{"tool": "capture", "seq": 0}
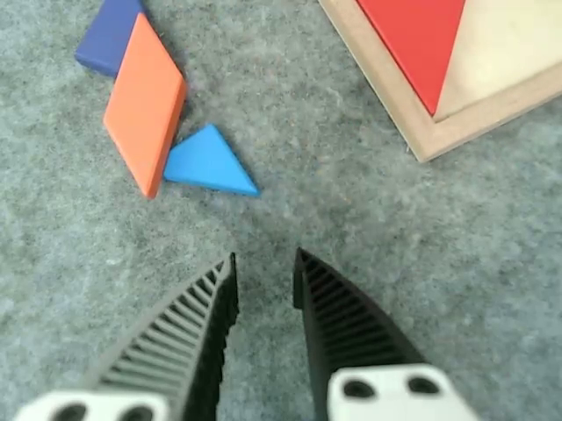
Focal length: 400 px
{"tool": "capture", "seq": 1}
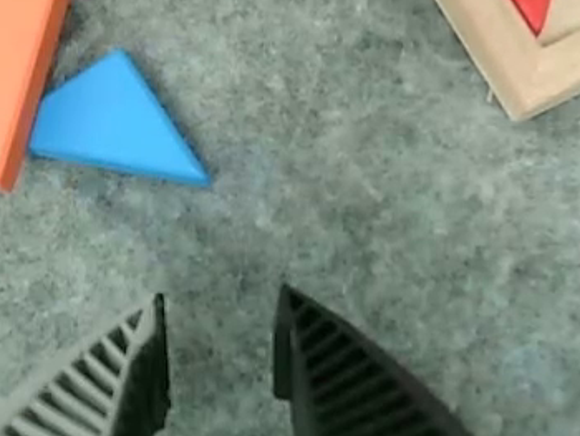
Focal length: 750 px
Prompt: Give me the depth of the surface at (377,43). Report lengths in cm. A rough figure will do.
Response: 16

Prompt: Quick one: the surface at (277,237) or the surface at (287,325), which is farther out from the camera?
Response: surface at (277,237)

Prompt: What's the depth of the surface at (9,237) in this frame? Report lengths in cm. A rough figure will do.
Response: 15

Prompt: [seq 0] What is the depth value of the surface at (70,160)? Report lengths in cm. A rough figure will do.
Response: 16

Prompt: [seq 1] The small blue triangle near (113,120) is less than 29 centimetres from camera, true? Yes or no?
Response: Yes.

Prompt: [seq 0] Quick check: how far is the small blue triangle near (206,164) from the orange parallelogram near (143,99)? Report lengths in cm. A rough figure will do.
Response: 3

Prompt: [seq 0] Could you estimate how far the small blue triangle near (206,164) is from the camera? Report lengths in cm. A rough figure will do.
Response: 15

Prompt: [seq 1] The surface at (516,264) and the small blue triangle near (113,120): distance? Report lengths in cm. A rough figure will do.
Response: 9

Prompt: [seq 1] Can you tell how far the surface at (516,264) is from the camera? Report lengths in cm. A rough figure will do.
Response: 15

